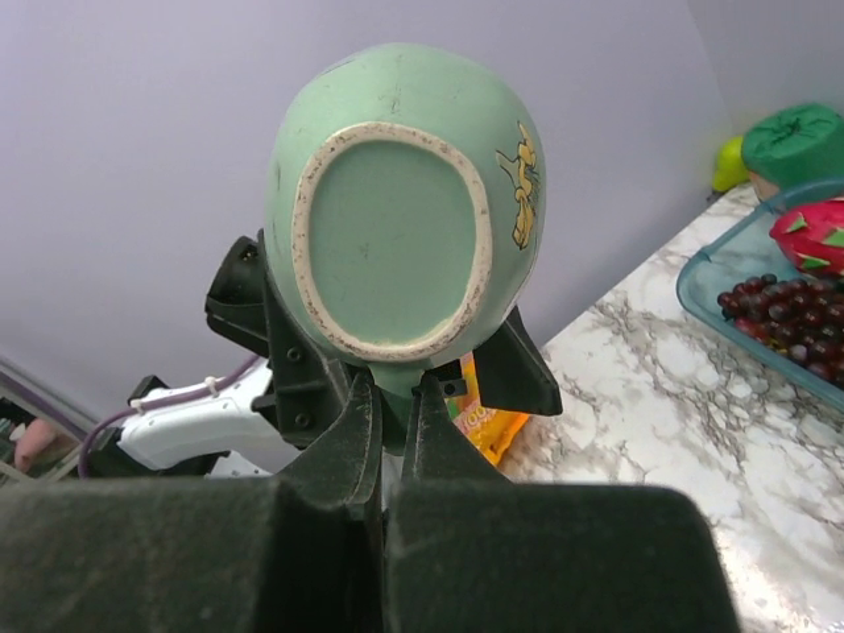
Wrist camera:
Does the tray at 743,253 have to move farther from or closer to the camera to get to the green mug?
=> Closer
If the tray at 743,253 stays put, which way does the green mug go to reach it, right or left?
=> Right
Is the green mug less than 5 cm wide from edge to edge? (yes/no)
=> No
